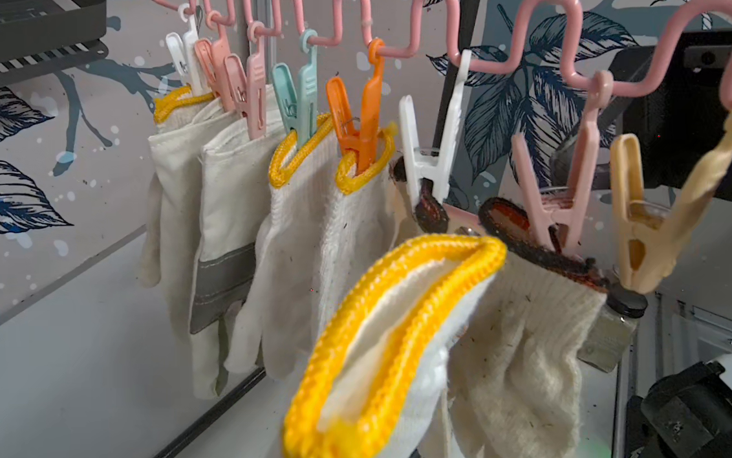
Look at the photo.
Between the surface at x=176, y=190 and the surface at x=143, y=78, which is nearer the lens?
Answer:
the surface at x=176, y=190
Which would the camera see as farther away: the surface at x=114, y=247 or the surface at x=718, y=454?
Answer:
the surface at x=114, y=247
Give me the depth of the surface at x=691, y=382. Roughly is fine.
Answer:
450 millimetres
Estimate the true distance between the surface at x=111, y=101 and the surface at x=114, y=247. Roughly is fine.
Answer:
231 millimetres
